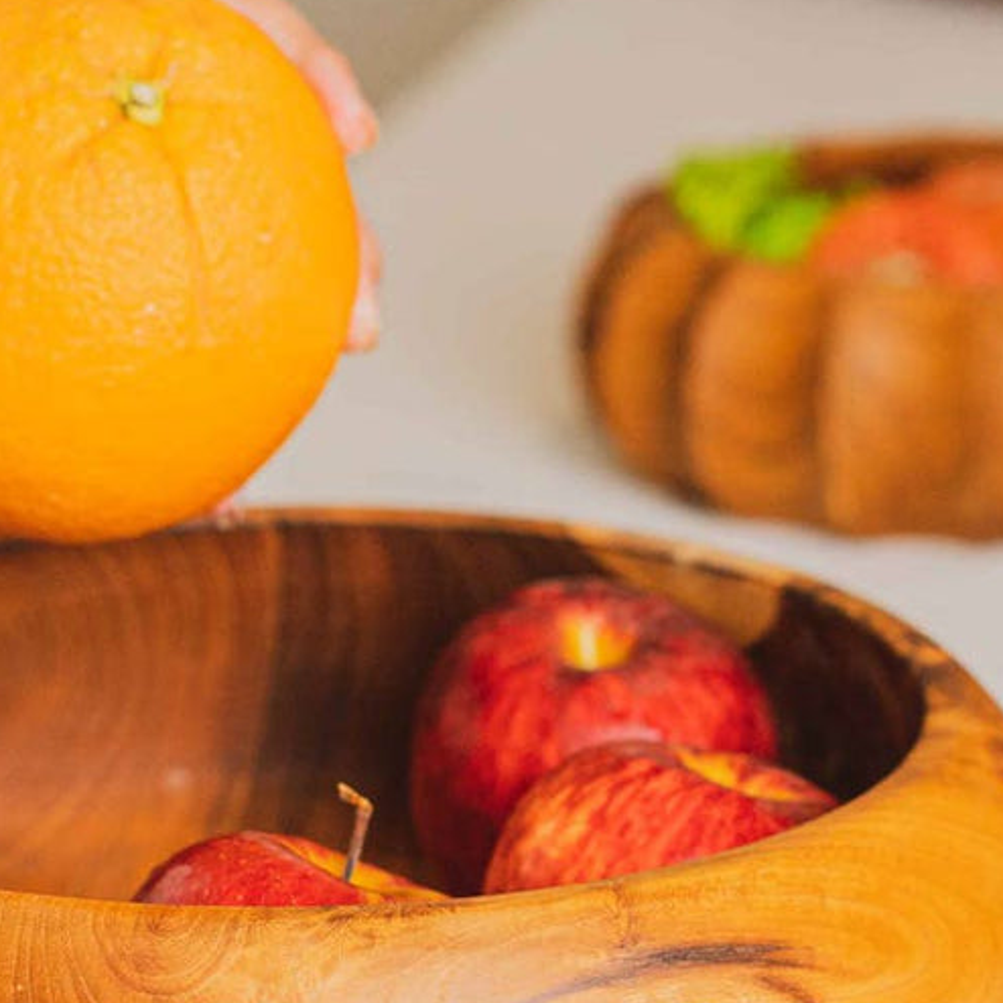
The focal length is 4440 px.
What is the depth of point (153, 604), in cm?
97.9
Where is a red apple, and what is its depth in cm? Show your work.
Location: (565, 703)
Endpoints: (413, 770), (723, 638)
Span in pixels = √((723 - 413)² + (770 - 638)²) = 337 px
Physical span ≈ 7.1 cm
Depth = focal length × physical span / span in pixels = 4440 × 7.1 / 337 = 93.5 cm
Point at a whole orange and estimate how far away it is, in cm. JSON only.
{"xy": [76, 250], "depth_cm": 80.5}
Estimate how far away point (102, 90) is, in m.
0.812
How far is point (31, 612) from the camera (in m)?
0.971
